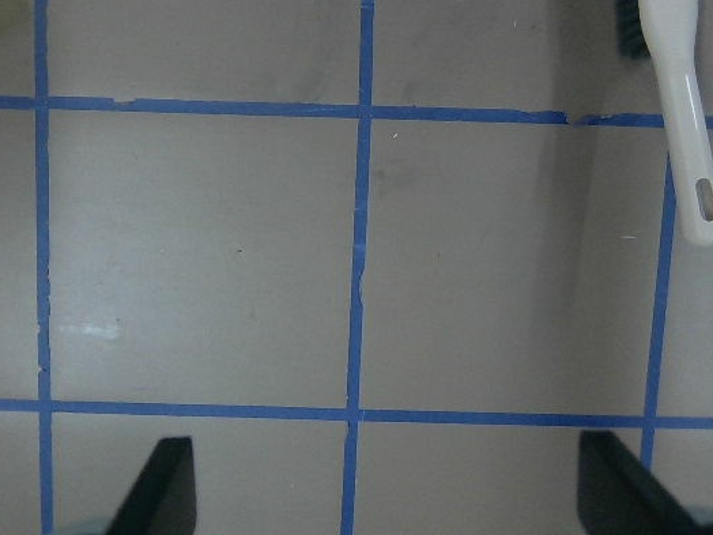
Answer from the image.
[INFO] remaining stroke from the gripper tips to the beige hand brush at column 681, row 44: 27.3 cm
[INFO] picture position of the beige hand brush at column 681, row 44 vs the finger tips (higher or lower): higher
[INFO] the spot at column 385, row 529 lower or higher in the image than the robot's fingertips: lower
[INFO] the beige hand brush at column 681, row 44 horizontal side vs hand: right
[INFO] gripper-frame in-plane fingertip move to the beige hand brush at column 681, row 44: 21.7 cm to the right, then 15.1 cm up
